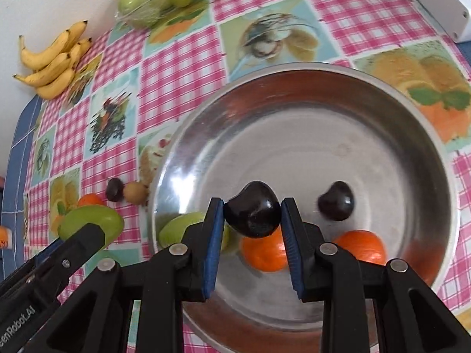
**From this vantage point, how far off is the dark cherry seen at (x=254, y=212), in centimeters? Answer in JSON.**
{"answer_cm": 11.4}

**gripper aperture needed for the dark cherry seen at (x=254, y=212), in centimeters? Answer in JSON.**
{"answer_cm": 2.8}

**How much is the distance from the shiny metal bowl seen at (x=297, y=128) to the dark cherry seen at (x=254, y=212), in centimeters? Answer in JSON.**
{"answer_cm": 10.4}

